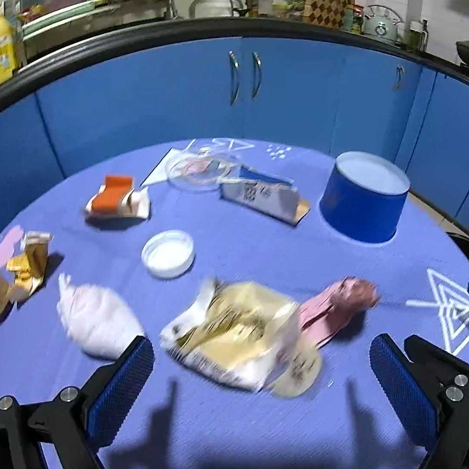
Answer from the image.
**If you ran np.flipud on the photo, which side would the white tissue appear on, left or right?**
left

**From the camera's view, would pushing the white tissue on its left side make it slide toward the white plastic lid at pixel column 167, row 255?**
yes

